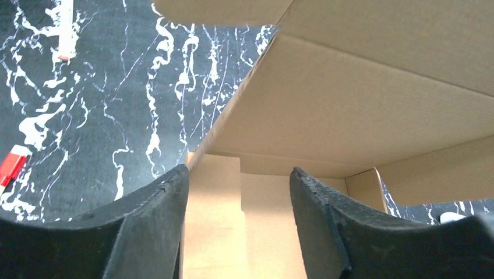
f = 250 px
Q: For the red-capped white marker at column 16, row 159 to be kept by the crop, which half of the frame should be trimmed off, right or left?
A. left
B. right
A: B. right
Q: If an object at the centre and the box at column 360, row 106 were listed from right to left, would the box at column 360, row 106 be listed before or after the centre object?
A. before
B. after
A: A. before
